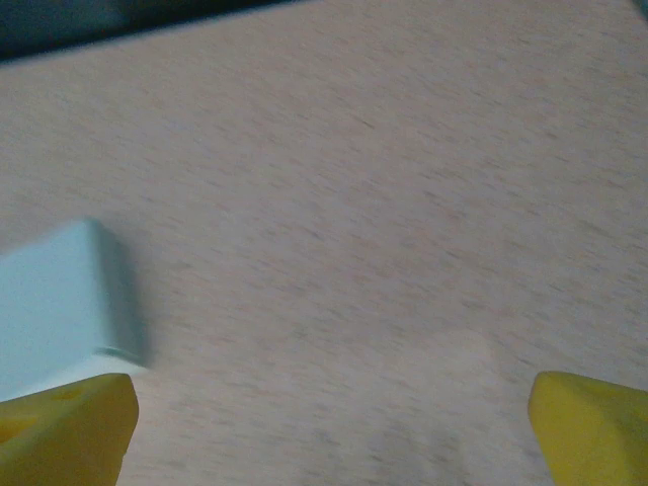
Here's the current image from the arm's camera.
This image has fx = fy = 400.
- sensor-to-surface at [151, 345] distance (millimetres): 264
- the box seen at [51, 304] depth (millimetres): 242
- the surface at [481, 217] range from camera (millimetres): 270
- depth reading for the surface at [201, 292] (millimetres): 276
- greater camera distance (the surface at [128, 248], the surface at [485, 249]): surface at [128, 248]
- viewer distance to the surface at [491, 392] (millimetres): 222
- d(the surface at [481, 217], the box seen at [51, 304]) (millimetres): 283
